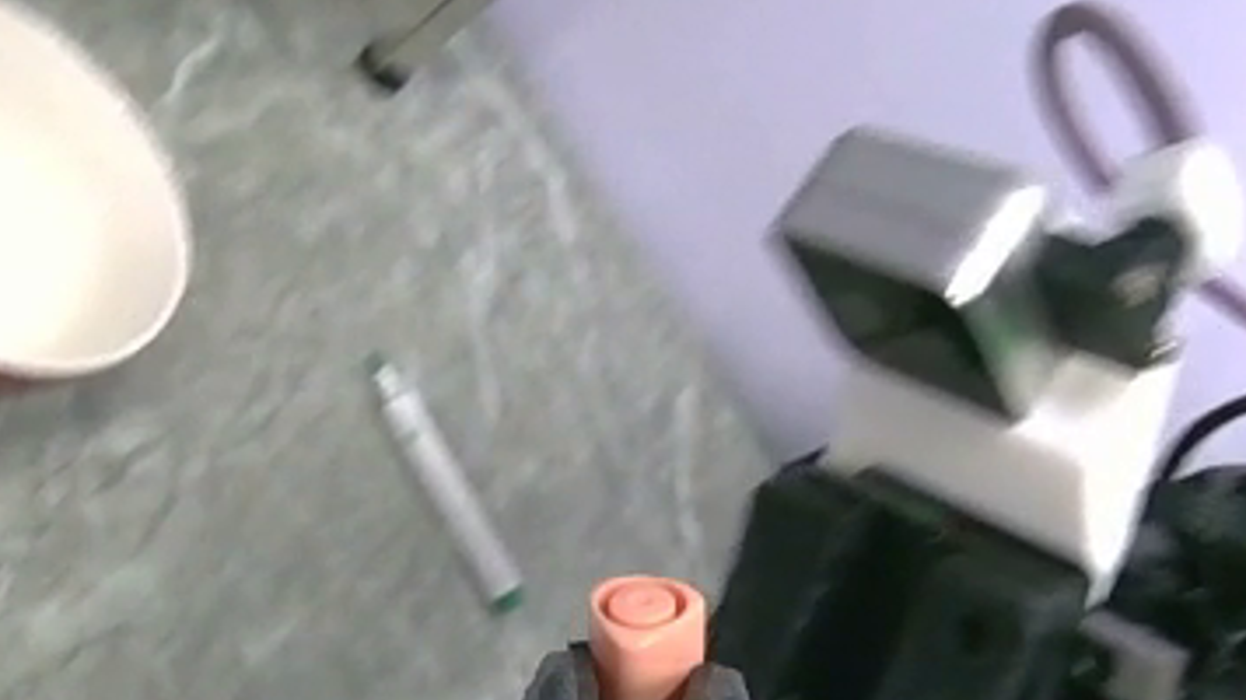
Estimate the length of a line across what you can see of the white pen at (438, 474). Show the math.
Physical span ≈ 11.1 cm
Edge pixels: (372, 359), (513, 604)
Apparent span = √((513 - 372)² + (604 - 359)²) = 283 px
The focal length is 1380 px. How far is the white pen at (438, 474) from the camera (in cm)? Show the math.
Distance = focal length × physical span / apparent span = 1380 × 11.1 / 283 = 54.1 cm
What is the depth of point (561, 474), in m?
0.606
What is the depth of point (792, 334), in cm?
78.6
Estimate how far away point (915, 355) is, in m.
0.231
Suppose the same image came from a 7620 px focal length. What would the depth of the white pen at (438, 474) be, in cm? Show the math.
Distance = focal length × physical span / apparent span = 7620 × 11.1 / 283 = 298.9 cm
